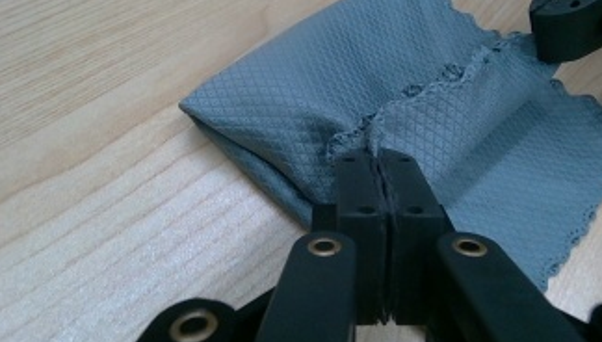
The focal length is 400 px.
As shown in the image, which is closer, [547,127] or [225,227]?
[225,227]

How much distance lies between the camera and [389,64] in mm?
141

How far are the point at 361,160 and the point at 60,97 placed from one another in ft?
0.35

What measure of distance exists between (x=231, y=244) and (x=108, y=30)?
0.10 meters

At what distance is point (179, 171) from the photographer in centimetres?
12.9

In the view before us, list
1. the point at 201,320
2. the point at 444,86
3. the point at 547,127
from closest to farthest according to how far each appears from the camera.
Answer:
the point at 201,320 → the point at 444,86 → the point at 547,127

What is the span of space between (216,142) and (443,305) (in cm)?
9.0

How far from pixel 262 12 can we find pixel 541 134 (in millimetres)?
123

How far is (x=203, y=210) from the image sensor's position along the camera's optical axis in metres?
0.12

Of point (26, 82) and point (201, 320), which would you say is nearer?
point (201, 320)

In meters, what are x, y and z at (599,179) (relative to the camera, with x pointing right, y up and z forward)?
(0.104, -0.003, 0.132)

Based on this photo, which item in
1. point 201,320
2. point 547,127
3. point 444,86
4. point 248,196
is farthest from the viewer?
point 547,127

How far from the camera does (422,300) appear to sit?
7.4cm

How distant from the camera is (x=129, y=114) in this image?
139 millimetres

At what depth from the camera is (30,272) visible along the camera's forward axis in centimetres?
11.0

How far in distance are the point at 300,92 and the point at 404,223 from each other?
2.06 inches

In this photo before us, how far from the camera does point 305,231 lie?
0.11 meters

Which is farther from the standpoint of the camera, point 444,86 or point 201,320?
point 444,86

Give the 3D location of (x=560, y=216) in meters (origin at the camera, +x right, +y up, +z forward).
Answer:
(0.081, -0.014, 0.120)

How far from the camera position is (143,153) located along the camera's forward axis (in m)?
0.13

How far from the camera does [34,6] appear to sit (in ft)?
0.53

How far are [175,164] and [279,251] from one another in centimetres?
4.4

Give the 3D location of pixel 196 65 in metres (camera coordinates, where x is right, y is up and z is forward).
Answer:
(-0.039, 0.039, 0.153)
